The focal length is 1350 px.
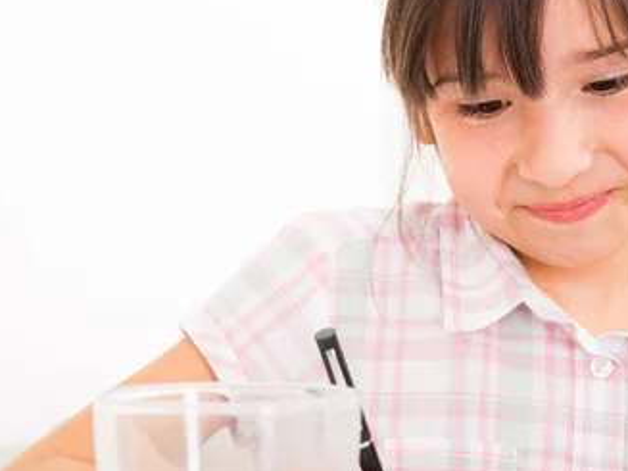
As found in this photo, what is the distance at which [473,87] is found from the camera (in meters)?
0.79

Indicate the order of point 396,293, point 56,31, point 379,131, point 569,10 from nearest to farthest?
point 569,10
point 396,293
point 56,31
point 379,131

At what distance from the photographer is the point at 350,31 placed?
1603mm

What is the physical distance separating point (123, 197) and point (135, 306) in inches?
4.2

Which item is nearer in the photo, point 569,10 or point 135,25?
point 569,10

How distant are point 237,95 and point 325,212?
0.43 m

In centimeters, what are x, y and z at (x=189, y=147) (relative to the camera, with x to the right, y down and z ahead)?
(-12, -9, 135)

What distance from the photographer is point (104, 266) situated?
1249mm

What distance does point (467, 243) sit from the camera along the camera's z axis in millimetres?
971

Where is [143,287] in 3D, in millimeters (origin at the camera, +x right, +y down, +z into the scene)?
(-165, 50, 1302)

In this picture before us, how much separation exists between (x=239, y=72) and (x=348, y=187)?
0.79 ft

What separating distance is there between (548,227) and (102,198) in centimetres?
52

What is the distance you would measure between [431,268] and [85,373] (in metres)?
0.40

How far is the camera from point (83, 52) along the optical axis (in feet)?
3.98

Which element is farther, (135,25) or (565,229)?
(135,25)

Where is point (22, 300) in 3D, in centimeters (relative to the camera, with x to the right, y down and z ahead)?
(-25, 6, 115)

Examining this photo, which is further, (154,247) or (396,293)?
(154,247)

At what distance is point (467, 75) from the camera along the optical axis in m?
0.78

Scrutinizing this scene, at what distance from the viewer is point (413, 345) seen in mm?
956

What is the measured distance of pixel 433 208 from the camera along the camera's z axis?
1.04 meters

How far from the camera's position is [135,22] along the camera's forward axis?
128 centimetres

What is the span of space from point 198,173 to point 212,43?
0.45 feet

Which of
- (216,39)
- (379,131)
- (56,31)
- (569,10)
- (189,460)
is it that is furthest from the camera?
(379,131)
